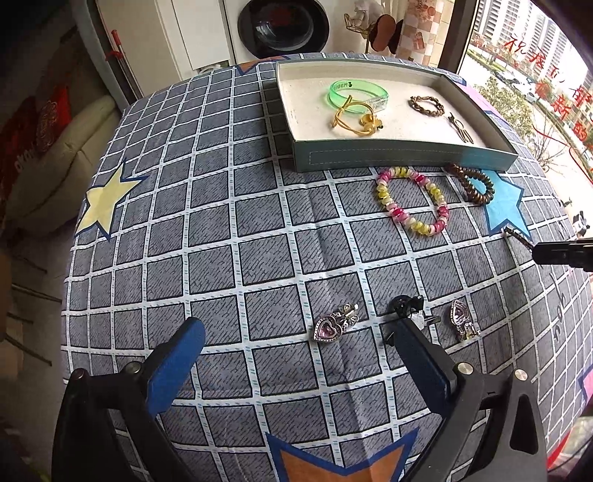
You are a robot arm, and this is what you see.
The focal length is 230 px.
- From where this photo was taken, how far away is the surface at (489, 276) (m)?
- The depth is 0.149 meters.
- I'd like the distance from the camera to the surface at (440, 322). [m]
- Its depth is about 0.139 meters.
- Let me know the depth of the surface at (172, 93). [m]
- I'd estimate 0.291 meters.
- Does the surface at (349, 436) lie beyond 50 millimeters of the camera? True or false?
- true
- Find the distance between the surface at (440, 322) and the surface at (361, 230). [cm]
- Looks like 9.4 centimeters.
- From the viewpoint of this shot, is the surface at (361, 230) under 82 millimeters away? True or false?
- false
